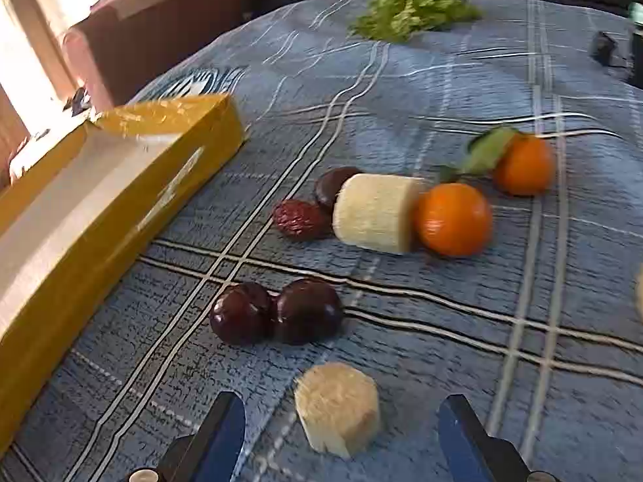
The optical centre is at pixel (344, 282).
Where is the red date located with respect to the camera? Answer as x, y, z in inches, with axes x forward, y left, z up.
(7.8, 0.8, 1.5)

